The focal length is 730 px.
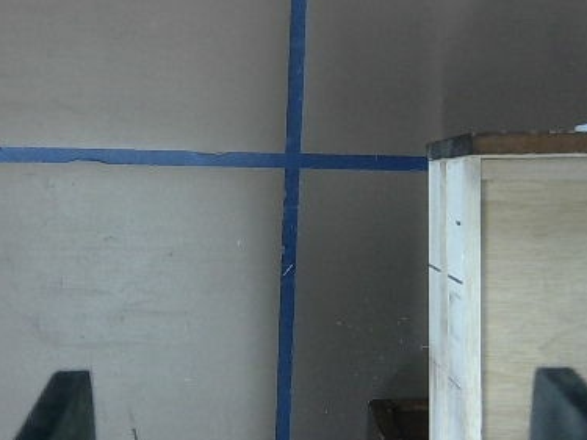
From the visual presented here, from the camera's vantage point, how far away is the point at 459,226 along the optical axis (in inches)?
13.20

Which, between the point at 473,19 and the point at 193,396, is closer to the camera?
the point at 473,19

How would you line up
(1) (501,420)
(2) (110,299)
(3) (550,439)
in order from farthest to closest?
(2) (110,299) → (1) (501,420) → (3) (550,439)

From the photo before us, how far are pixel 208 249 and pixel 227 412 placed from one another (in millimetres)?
116

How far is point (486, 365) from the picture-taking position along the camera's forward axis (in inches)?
15.09

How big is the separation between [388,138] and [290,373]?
0.172 metres

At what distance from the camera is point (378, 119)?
47.1 centimetres

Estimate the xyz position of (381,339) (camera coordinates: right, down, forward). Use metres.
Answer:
(0.059, 0.080, 0.501)

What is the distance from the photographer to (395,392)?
51.0cm

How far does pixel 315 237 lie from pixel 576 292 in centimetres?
16.7

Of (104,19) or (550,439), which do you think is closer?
(550,439)

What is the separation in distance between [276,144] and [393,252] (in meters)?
0.106

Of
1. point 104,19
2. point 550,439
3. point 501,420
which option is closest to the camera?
point 550,439

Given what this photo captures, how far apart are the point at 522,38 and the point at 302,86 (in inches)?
5.57

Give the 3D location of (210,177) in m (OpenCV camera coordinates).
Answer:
(-0.054, -0.027, 0.473)

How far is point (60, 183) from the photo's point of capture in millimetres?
468

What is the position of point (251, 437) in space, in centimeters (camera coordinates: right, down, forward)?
(-2.9, 15.1, 51.1)

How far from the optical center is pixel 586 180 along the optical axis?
0.381 m

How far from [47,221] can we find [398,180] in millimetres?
230

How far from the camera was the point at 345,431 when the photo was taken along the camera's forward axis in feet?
1.684

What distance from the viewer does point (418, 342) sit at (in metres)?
0.503

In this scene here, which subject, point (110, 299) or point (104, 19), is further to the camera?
point (110, 299)

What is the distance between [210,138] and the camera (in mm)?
467
